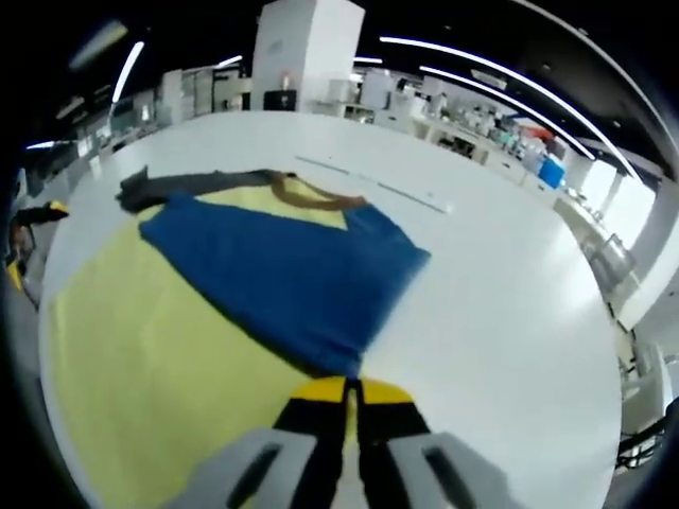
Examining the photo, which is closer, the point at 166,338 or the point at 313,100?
the point at 166,338

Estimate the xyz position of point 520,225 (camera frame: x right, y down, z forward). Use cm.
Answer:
(34.7, -9.4, 34.7)

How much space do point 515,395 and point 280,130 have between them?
29.48 inches

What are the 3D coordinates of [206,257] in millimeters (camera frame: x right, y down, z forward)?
(-128, -13, 172)

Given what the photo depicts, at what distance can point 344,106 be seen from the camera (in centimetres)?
224.7

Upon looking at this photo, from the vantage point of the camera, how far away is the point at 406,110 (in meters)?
1.701

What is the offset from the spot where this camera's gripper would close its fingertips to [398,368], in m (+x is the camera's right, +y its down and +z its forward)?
(0.022, 0.009, 0.010)

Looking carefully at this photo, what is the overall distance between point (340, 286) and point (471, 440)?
0.152m

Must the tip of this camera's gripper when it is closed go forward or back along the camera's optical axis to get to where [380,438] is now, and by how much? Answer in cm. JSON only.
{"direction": "back", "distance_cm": 7.0}

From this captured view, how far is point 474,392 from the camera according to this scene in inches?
4.91

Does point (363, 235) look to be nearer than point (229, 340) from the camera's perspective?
No

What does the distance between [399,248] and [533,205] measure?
63.3 centimetres

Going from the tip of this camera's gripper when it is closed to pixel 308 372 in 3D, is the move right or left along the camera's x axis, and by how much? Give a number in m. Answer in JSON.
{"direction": "left", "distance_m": 0.036}

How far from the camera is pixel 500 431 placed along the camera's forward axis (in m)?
0.103

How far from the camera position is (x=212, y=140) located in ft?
1.547

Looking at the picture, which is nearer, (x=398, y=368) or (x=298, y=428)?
(x=298, y=428)

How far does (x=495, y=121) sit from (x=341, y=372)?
5.794 m

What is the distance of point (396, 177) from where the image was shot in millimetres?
364

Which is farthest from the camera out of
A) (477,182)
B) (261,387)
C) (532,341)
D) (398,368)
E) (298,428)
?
(477,182)

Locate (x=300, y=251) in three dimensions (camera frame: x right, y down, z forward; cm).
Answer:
(-4.2, -1.7, 19.1)

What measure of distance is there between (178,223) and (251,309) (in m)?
0.158

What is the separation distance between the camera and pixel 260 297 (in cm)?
15.3

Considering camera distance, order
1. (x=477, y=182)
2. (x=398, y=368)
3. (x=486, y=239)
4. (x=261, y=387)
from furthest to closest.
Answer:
(x=477, y=182), (x=486, y=239), (x=398, y=368), (x=261, y=387)

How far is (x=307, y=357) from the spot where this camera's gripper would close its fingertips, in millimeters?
37

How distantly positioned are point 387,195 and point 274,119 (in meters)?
0.750

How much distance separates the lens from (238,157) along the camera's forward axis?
1.195ft

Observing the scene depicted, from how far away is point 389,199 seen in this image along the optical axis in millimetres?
298
